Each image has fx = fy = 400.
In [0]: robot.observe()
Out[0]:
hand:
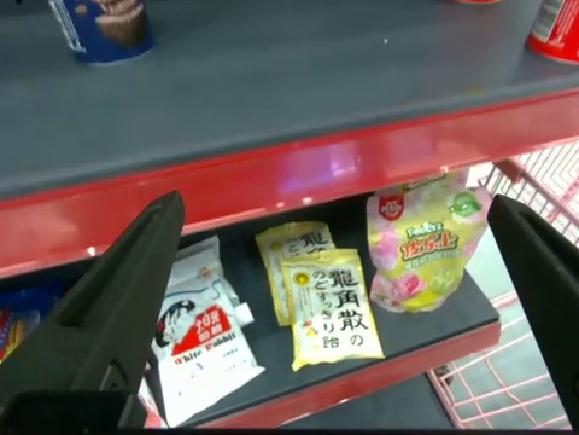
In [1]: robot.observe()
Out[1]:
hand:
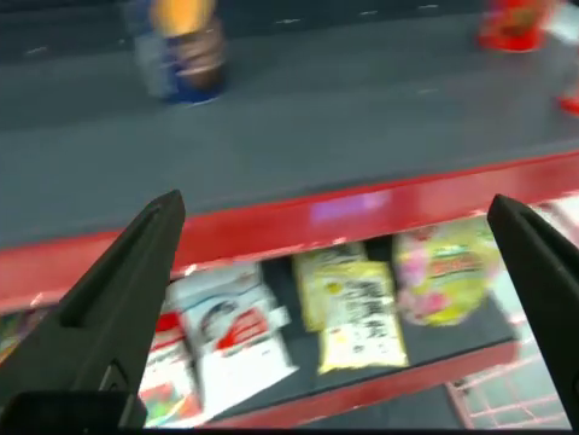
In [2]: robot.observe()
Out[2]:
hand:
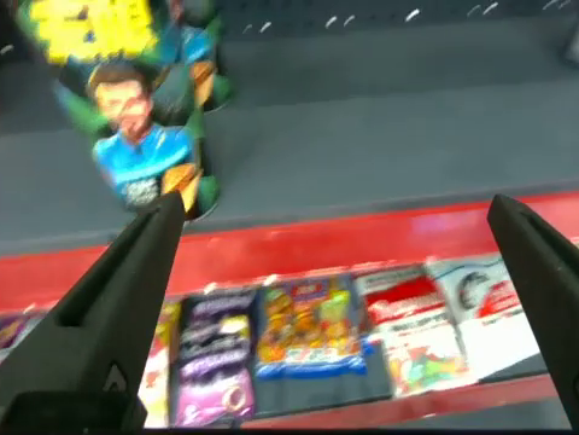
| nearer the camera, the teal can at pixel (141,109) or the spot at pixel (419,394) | The teal can at pixel (141,109). |
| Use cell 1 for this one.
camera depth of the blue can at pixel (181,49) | 345 millimeters. |
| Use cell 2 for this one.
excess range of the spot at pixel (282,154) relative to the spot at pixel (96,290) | 224 millimeters. |
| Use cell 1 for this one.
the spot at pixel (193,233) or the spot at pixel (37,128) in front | The spot at pixel (193,233). |
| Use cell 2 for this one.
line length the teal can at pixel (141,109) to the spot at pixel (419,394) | 546 millimeters. |
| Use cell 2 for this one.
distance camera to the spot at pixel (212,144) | 328 millimeters. |
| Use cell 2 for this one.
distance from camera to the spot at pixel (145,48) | 190 millimeters. |
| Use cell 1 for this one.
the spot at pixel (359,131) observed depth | 340 millimeters. |
